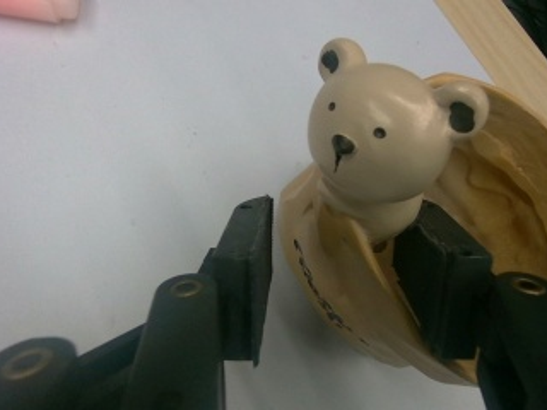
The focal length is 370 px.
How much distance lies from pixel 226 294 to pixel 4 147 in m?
0.12

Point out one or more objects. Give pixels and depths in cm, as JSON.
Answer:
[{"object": "small wooden holder", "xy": [537, 222], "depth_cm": 9.2}]

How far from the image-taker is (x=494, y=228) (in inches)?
4.23

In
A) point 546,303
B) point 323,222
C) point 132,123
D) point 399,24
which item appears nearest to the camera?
point 546,303

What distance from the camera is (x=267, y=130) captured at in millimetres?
172

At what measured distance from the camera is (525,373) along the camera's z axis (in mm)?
51

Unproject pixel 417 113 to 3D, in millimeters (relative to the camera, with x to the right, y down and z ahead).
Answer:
(27, -17, 66)

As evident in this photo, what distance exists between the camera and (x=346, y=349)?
5.68 inches

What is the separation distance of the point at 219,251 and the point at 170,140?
0.10 m

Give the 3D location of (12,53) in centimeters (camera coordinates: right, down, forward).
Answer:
(-10.6, -6.2, 15.9)

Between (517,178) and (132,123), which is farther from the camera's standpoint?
(132,123)

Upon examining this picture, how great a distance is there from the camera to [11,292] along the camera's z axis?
0.424ft

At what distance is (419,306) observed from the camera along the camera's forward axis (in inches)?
3.20

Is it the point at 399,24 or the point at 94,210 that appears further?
the point at 399,24

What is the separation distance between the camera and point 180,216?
0.15 metres

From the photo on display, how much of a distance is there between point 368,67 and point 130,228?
0.357 ft

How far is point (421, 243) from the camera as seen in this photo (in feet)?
0.27

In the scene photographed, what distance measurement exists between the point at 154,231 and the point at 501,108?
0.399 ft
